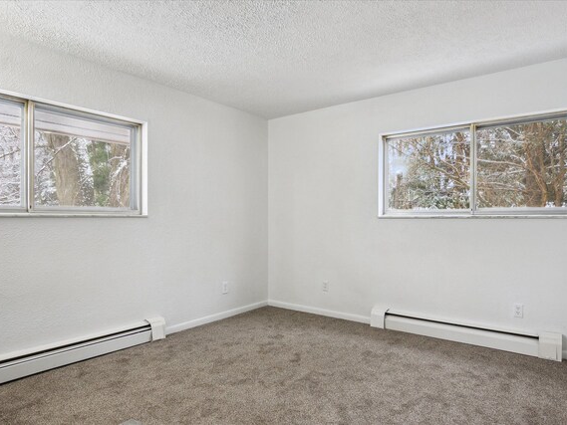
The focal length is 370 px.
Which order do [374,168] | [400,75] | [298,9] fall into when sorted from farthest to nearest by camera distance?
[374,168] → [400,75] → [298,9]

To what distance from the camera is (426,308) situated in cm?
347

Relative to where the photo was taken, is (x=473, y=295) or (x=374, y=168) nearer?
(x=473, y=295)

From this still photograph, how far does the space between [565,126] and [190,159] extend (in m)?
3.35

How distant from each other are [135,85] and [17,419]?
2604mm

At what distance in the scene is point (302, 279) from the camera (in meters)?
4.36

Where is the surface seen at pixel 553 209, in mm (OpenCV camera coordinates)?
(2210, -24, 2945)

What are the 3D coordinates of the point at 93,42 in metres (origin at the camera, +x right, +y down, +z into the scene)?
(-1.36, -1.22, 2.64)

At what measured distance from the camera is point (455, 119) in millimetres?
3317

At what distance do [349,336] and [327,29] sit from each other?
2572 mm

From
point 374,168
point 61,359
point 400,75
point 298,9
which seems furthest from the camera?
point 374,168

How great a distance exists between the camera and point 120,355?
293 cm

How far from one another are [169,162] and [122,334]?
1.61m

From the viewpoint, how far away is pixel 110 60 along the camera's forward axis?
295 centimetres

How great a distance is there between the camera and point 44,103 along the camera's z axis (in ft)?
9.14

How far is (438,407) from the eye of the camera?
82.8 inches

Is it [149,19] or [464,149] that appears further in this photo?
[464,149]

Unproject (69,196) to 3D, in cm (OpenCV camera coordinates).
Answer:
(-172, -13, 297)

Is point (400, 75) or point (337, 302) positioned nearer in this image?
point (400, 75)

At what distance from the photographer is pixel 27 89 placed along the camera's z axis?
8.68 ft

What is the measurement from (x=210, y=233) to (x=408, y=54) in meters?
2.54

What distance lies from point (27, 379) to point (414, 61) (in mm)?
3652

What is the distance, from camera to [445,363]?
272 cm
